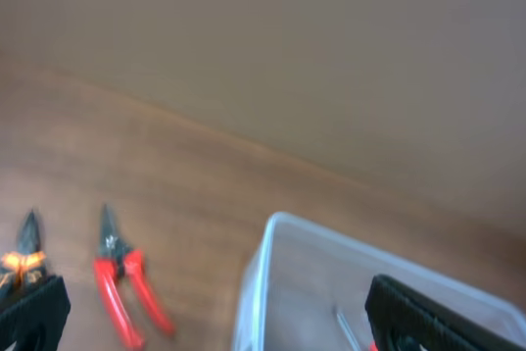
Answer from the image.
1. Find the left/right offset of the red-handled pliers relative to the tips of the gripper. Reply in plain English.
The horizontal offset in the image from the tool tip to the red-handled pliers is 11 cm to the left.
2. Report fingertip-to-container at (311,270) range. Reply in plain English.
The Euclidean distance from the gripper fingertips to the container is 31 cm.
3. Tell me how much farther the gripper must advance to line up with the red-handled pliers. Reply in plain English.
Measured along the approach axis, the fingertips are short of the red-handled pliers by 19 cm.
